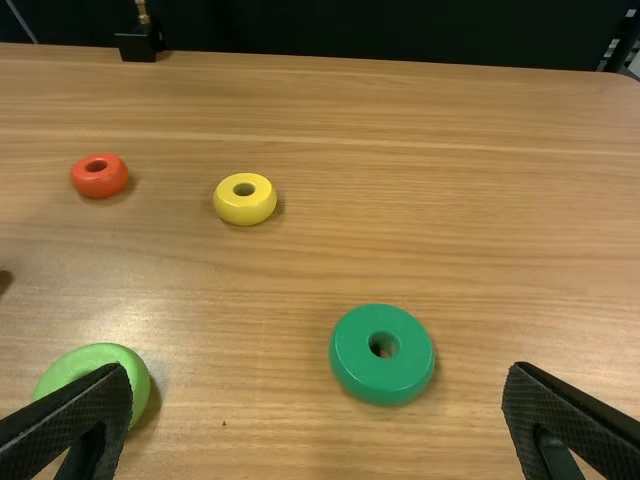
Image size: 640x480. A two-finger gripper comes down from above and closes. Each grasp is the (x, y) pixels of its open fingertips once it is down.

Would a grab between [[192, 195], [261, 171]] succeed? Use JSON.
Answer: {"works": false, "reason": "misses"}

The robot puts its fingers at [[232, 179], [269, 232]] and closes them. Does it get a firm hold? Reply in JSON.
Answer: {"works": true}

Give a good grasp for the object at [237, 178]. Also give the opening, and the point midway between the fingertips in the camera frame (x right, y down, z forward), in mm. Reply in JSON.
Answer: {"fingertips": [[202, 209], [289, 201]], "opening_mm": 69, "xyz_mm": [-53, -29, 310]}

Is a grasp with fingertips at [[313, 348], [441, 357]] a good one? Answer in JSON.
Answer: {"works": true}

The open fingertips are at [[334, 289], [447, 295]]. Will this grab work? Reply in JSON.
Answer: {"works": false, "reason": "misses"}

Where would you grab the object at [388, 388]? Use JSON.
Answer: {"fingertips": [[314, 336], [447, 386]]}

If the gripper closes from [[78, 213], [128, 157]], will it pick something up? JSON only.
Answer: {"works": true}

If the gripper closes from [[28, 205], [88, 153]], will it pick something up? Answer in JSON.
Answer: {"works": false, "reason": "misses"}

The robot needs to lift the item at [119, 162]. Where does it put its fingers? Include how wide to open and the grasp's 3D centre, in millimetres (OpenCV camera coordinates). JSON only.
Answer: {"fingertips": [[62, 194], [142, 171]], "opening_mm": 64, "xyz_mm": [-177, -50, 324]}

